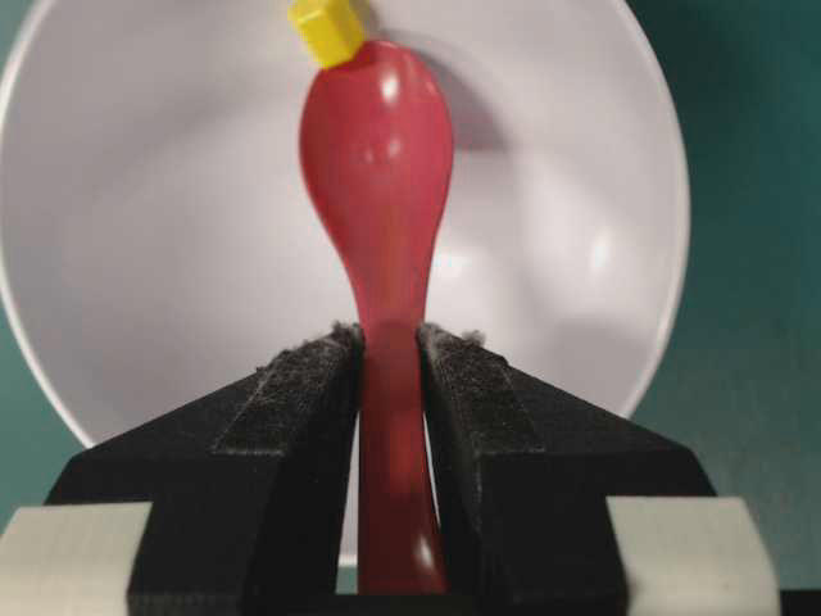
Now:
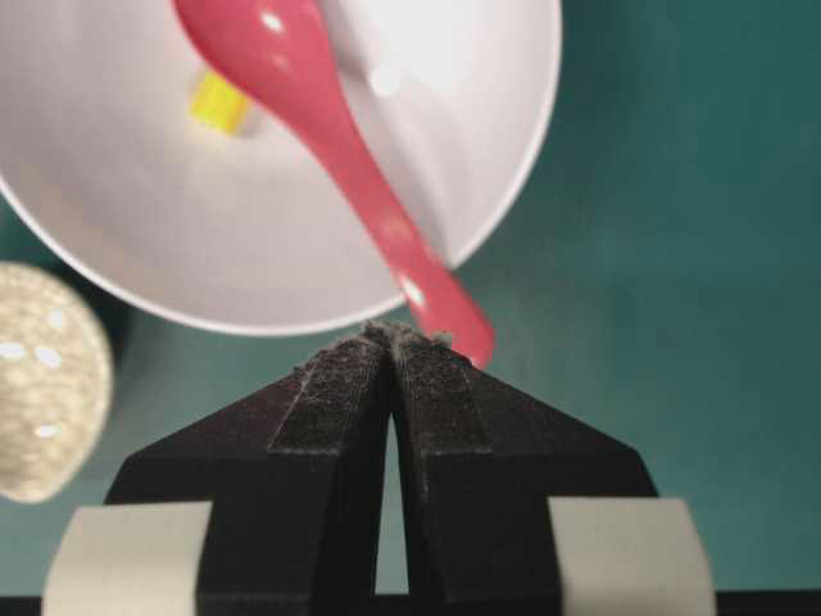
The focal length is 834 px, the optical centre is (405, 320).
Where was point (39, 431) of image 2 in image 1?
out of view
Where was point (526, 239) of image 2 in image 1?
[723, 386]
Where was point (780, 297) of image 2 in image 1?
out of view
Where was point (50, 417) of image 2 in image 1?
out of view
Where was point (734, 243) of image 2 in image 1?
out of view
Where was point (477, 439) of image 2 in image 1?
on the gripper
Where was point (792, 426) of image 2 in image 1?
out of view
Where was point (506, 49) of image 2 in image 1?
[628, 159]
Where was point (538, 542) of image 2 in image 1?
on the gripper
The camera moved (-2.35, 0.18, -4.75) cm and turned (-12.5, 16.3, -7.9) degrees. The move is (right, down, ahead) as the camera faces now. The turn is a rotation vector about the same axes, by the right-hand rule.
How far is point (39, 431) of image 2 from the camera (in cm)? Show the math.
Same point in image 1: out of view, so can't triangulate
Depth ≈ 29.6 cm
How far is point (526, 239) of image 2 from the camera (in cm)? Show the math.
Same point in image 1: (723, 386)
Lens distortion: small
With the camera's turn undone = (723, 386) rotated by (12.5, -16.3, 7.9) degrees = (473, 229)
Disparity in x = 473 − 526 = -53 px
Pixels from centre = 473 − 405 = 68 px
Depth = (focal length × move right − pixels from centre × move ahead) ÷ disparity = (834 × (-2.35) − 68 × (-4.75)) ÷ (-53) = (-1959.9 − (-323)) ÷ (-53) = -1636.9 ÷ (-53) = 30.9 cm
